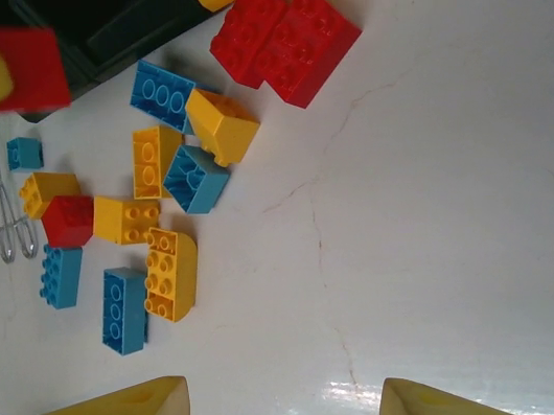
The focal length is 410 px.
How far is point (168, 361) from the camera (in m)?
0.325
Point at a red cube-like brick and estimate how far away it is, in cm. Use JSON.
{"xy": [68, 215], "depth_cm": 35.1}
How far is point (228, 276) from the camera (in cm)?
27.5
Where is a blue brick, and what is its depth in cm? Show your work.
Location: (195, 181)
Edge pixels: (181, 206), (208, 154)
Apparent size = √((208 - 181)² + (206 - 154)²) = 59 px
Actual size ≈ 3.8 cm
Depth = focal length · actual size / apparent size = 410 · 3.8 / 59 = 26.4 cm
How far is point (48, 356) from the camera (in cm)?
46.5
